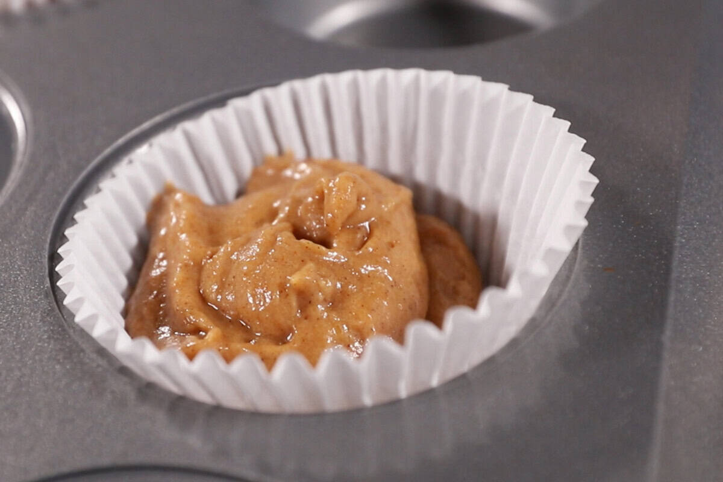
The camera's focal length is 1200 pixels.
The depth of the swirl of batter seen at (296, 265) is 15 cm.
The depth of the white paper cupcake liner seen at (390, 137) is 17 cm.
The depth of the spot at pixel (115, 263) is 16 cm.
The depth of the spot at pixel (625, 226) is 15 cm.
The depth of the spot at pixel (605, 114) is 16 cm.
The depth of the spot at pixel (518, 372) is 14 cm.
